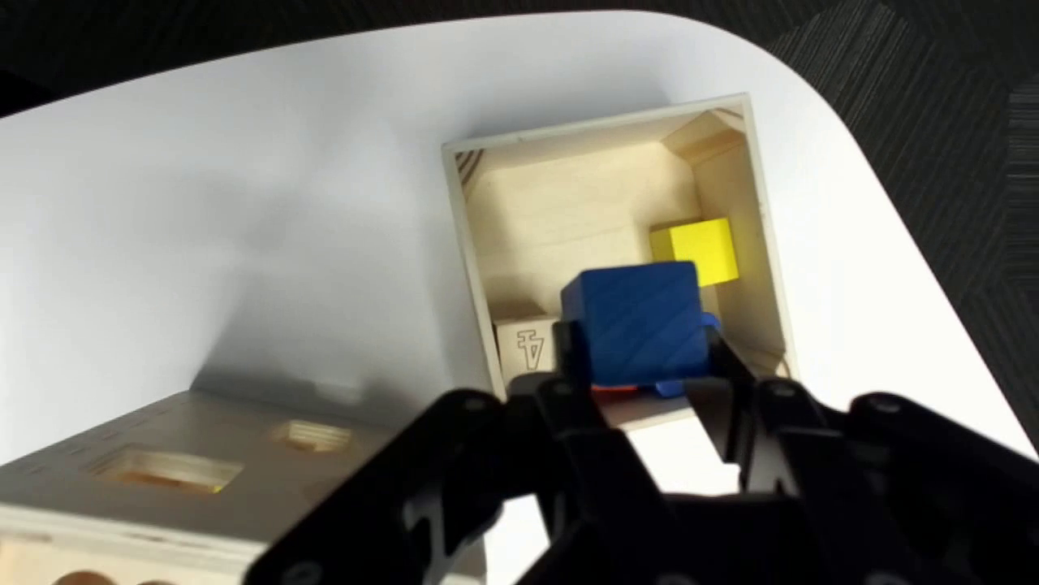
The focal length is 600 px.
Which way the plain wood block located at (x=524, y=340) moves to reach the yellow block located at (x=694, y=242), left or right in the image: right.
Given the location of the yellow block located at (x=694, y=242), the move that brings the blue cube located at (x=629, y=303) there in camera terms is 0.055 m right, 0.027 m up and 0.133 m forward.
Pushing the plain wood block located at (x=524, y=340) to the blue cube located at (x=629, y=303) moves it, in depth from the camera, closer
